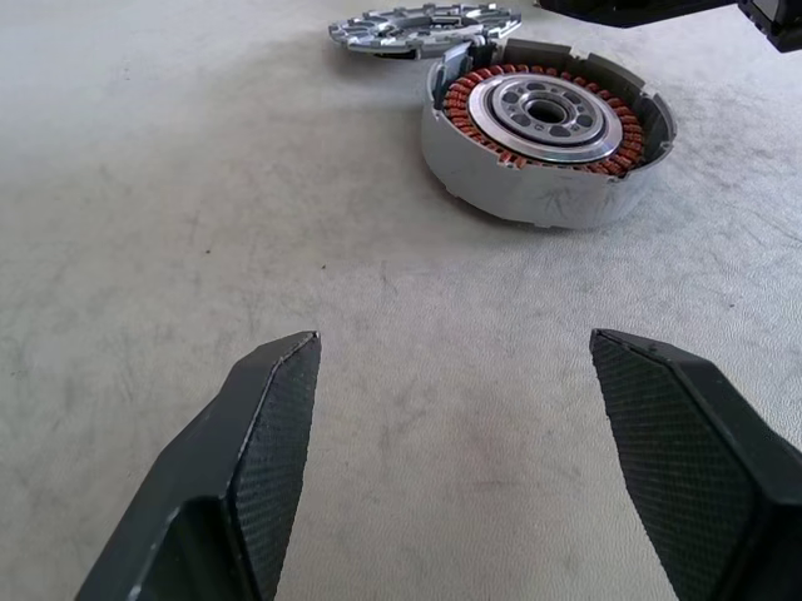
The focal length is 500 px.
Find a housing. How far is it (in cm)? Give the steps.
Pixel: (539, 194)
Endpoints: (422, 117), (667, 152)
Span in the image = √((667 - 422)² + (152 - 117)²) = 247 px
True span ≈ 8.3 cm
Depth = focal length · true span / span in the image = 500 · 8.3 / 247 = 16.8 cm
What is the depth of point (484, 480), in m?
0.112
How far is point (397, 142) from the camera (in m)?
0.191
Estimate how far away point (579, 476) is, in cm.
11.5
